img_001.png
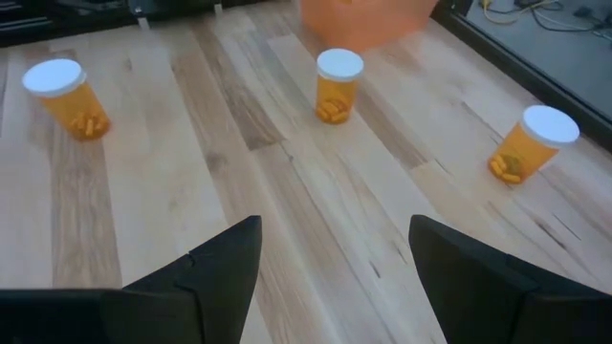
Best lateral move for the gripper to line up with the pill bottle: left.
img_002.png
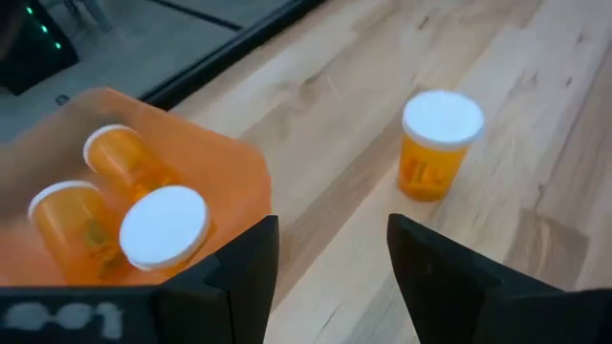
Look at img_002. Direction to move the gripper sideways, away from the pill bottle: left.
